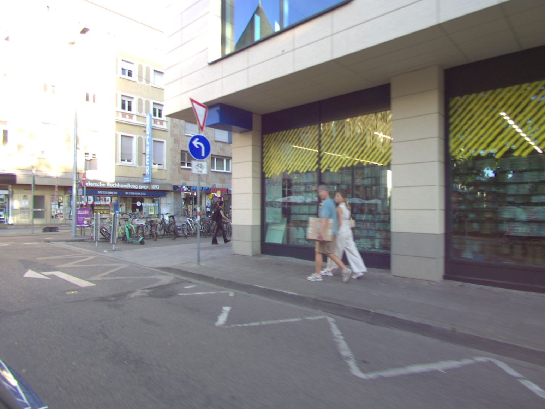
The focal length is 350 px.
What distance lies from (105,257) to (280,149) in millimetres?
6020

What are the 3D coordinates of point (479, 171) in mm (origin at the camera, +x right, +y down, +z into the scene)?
(3597, -550, 5922)

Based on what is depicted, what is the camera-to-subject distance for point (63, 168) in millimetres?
27629

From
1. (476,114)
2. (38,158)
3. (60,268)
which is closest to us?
(476,114)

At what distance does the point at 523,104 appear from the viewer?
5.51 m

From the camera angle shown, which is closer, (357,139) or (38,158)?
(357,139)

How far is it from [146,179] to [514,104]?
29939 mm

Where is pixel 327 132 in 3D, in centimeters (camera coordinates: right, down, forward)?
(130, -166, 829)

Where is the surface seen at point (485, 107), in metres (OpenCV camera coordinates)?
(3.71, -1.64, 5.94)

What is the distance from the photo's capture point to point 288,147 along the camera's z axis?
8.87 m

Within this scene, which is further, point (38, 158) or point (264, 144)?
point (38, 158)

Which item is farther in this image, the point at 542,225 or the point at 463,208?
the point at 542,225

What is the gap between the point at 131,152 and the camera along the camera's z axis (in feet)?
104

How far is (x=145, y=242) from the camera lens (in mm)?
14104

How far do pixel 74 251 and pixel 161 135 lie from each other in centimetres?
2287

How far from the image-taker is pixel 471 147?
6.03 metres

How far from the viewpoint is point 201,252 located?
10.8 meters

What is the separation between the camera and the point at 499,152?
573cm

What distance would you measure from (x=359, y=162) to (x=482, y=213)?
8.69 feet

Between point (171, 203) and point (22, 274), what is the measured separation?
86.1 feet

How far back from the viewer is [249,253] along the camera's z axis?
9.55m

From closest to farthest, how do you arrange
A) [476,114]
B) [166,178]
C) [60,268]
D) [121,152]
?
1. [476,114]
2. [60,268]
3. [121,152]
4. [166,178]

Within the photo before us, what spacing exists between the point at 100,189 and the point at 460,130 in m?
28.8
